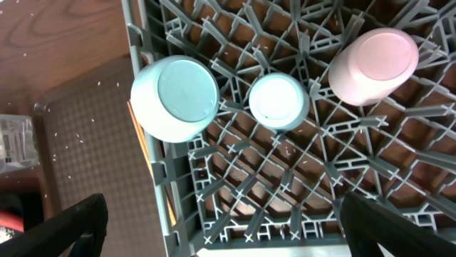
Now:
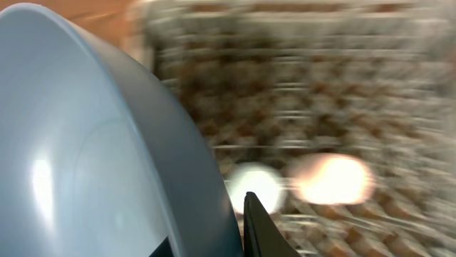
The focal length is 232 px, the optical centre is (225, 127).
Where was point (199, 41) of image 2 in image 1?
out of view
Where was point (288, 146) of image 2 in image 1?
[320, 47]
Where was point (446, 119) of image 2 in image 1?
out of view
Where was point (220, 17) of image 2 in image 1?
out of view
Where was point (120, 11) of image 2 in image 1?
out of view
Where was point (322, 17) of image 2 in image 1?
out of view
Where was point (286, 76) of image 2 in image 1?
out of view
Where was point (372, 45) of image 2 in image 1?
out of view
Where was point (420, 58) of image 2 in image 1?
out of view
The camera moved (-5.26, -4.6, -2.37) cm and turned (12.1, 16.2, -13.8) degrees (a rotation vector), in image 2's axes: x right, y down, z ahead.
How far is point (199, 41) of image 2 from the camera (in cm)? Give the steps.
Match in image 1: out of view, so can't triangulate
Depth by eye ≈ 39.3 cm
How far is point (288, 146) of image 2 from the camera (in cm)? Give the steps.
Match in image 1: (320, 47)
Lens distortion: small
Corrected for the turn = (320, 47) rotated by (-12.1, -16.2, 13.8) degrees = (257, 117)
Disparity in x = 257 − 288 = -31 px
Pixels from centre = 257 − 225 = 32 px
Depth = (focal length × move right − pixels from centre × move ahead) ÷ disparity = (232 × (-5.26) − 32 × (-2.37)) ÷ (-31) = (-1220.32 − (-75.84)) ÷ (-31) = -1144.48 ÷ (-31) = 36.9 cm
